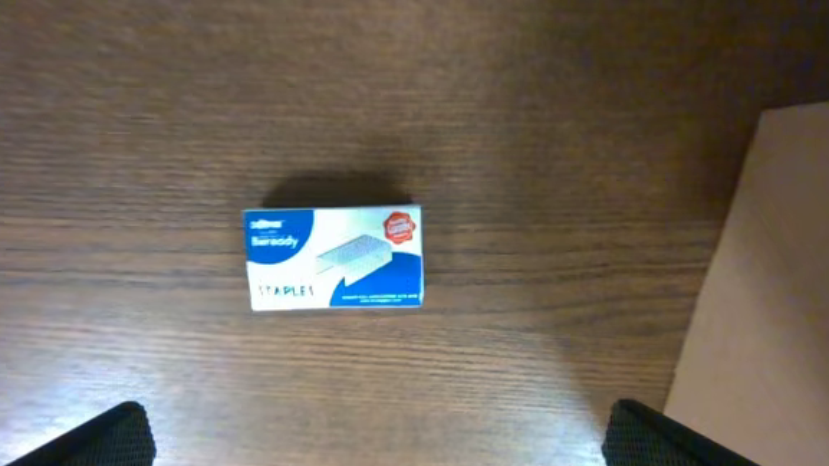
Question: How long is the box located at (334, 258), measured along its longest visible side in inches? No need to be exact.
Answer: roughly 2 in

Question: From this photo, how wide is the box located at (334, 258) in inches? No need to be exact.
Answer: roughly 1 in

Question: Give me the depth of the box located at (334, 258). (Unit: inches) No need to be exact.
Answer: roughly 5 in

